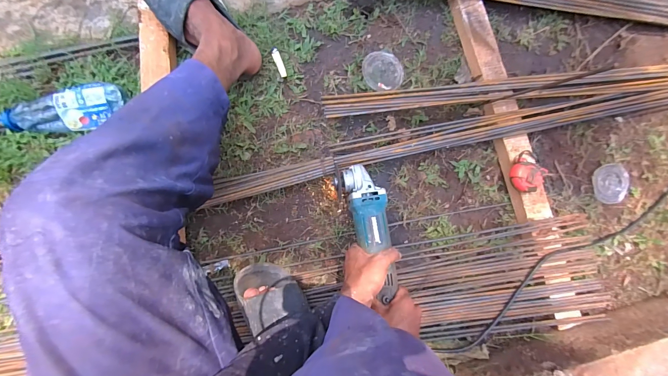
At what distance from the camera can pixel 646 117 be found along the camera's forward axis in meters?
0.722

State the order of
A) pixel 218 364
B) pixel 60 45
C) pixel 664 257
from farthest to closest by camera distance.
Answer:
pixel 664 257 → pixel 60 45 → pixel 218 364

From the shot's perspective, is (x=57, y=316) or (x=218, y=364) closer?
(x=57, y=316)

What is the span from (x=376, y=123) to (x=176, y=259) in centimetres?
46.9

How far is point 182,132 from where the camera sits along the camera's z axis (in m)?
0.367

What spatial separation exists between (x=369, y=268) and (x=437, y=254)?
0.218 m

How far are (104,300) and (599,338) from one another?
0.777m

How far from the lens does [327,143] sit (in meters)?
0.624

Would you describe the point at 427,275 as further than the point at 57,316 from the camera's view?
Yes

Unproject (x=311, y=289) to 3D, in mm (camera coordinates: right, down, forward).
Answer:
(-44, 195, 588)

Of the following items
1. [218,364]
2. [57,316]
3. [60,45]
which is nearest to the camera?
[57,316]

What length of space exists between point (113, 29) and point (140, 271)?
1.917 feet

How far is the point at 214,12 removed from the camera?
0.525m

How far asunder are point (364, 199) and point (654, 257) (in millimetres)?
692

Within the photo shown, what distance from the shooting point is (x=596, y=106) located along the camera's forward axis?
27.10 inches

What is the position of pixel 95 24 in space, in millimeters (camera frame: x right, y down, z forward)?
(-482, -330, 615)

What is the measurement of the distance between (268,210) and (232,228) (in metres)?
0.077

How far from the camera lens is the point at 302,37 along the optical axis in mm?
652

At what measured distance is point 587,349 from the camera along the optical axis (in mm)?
546

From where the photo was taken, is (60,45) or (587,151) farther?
(587,151)

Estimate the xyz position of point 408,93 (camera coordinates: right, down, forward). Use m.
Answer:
(0.151, -0.193, 0.621)

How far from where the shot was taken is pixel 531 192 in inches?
24.42

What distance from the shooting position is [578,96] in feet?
2.281
